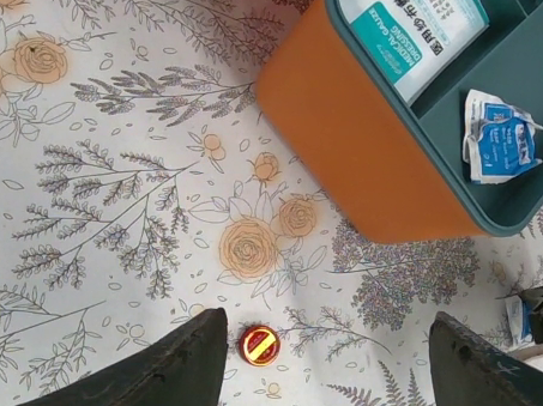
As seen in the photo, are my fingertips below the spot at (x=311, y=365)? No.
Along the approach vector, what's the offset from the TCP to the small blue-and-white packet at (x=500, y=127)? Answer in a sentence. Along where the gripper points, the separation between its tips and the small blue-and-white packet at (x=500, y=127) is 6.2 inches.
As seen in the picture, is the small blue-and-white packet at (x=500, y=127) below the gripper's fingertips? No.
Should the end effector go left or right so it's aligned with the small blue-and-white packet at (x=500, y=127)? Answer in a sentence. To bring the tool in line with the small blue-and-white packet at (x=500, y=127), nudge it right.
